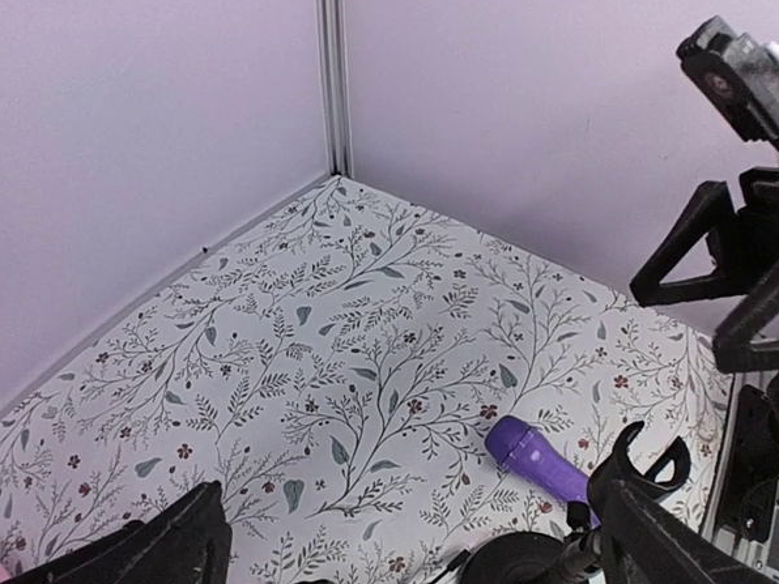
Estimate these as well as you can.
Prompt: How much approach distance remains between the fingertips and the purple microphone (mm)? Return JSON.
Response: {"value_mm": 204}

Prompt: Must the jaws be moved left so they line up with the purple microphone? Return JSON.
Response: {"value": false}

